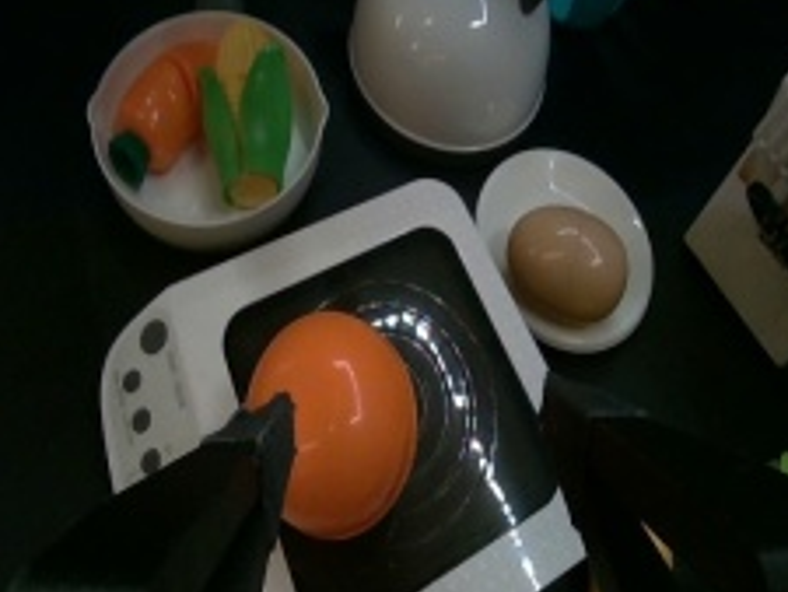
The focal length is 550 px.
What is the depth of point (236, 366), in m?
0.246
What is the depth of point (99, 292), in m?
0.286
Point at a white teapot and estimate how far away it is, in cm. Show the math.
Pixel: (460, 26)
Opposite edges: (351, 26), (548, 26)
Span in the image = 548 - 351 = 197 px
True span ≈ 12.0 cm
Distance from the camera = focal length × true span / span in the image = 550 × 12.0 / 197 = 33.5 cm
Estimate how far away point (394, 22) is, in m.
0.320
